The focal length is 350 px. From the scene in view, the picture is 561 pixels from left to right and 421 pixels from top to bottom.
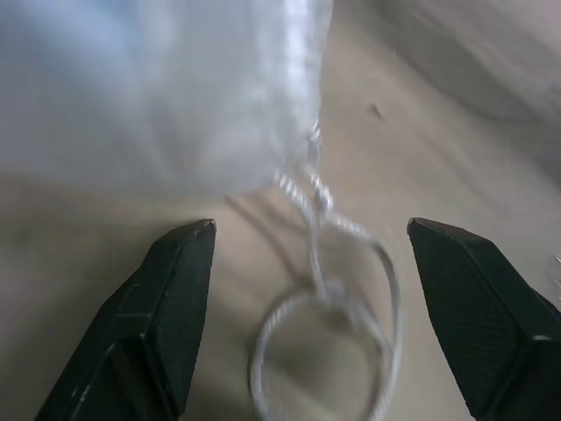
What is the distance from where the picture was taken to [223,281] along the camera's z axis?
100 mm

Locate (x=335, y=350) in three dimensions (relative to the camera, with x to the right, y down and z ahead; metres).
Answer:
(0.016, 0.041, 0.102)

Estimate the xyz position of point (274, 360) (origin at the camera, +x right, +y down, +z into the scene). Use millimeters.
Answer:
(-1, 41, 94)

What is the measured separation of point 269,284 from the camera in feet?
0.341

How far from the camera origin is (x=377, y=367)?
4.01 inches

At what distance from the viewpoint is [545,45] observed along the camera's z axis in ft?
0.840

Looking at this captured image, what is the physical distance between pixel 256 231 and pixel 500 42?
0.232m

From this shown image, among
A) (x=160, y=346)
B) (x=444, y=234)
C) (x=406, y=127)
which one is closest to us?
(x=160, y=346)

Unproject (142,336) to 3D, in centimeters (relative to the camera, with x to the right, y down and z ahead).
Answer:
(-2.3, 2.1, 5.8)

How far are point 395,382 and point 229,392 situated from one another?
0.160 ft

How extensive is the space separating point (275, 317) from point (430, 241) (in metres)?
0.047

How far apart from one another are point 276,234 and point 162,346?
0.181ft

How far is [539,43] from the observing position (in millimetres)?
254

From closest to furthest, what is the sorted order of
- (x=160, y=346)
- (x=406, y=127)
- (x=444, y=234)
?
(x=160, y=346) → (x=444, y=234) → (x=406, y=127)

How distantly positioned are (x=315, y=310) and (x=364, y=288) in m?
0.017

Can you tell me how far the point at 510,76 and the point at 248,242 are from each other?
0.211 metres

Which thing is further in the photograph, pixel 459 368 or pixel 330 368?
pixel 330 368

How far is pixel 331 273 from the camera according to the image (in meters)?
0.109

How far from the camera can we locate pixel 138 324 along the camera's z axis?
5.9 cm

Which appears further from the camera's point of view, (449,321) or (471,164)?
(471,164)

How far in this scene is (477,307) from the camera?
0.068 metres

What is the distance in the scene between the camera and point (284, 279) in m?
0.106

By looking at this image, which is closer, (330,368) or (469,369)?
(469,369)
